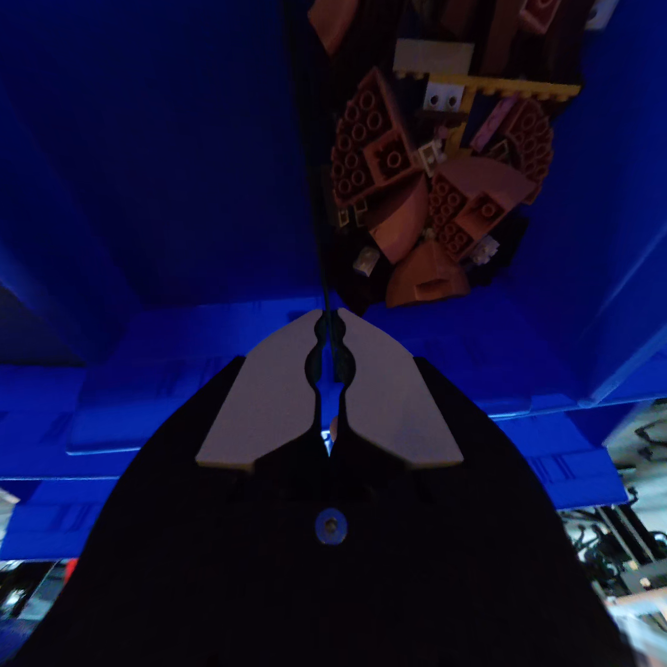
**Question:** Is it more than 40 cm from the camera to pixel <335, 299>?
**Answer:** No

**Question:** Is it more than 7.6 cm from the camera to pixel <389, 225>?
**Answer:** Yes

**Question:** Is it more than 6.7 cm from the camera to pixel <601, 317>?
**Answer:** Yes

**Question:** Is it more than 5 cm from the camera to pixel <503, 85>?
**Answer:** Yes

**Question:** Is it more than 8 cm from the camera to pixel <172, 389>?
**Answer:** Yes

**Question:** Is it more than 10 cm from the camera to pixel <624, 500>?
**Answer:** Yes

